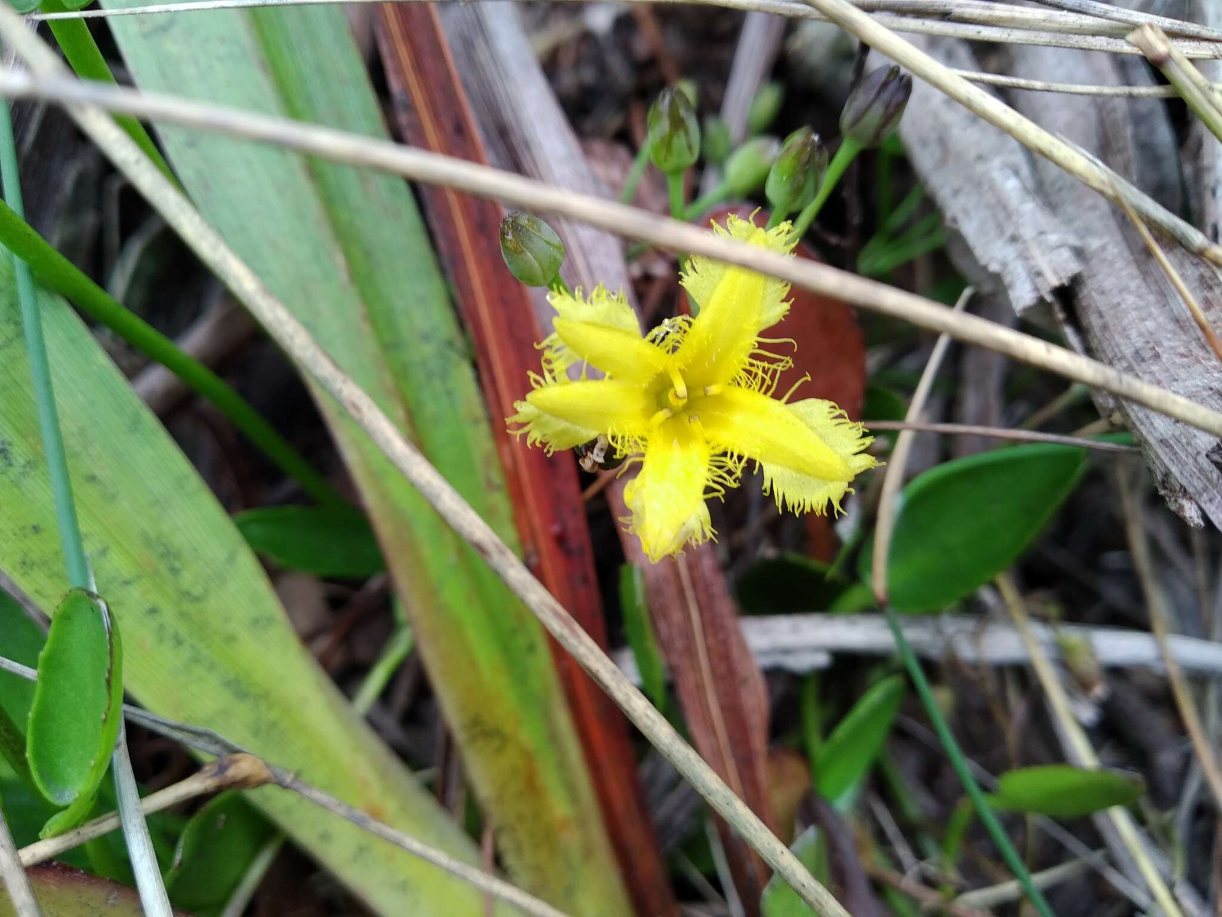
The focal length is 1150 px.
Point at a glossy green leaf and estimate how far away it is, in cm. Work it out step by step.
Pixel: (74, 707)
Opposite edges: (62, 831), (89, 592)
Size in the image = √((89 - 62)² + (831 - 592)²) = 241 px
True size ≈ 1.7 cm
Depth = focal length · true size / size in the image = 1150 · 1.7 / 241 = 8.1 cm
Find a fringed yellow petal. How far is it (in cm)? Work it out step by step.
Pixel: (731, 306)
Opposite edges: (699, 387), (761, 227)
Size in the image = √((761 - 699)² + (387 - 227)²) = 172 px
True size ≈ 1.3 cm
Depth = focal length · true size / size in the image = 1150 · 1.3 / 172 = 8.7 cm
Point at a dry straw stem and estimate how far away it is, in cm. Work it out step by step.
Pixel: (902, 462)
Opposite edges: (875, 599), (965, 289)
Size in the image = √((965 - 875)² + (599 - 289)²) = 323 px
True size ≈ 3.1 cm
Depth = focal length · true size / size in the image = 1150 · 3.1 / 323 = 11.0 cm
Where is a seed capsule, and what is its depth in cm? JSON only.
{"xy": [673, 132], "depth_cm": 10.0}
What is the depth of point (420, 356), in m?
0.108
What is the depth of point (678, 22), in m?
0.142
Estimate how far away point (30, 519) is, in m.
0.091
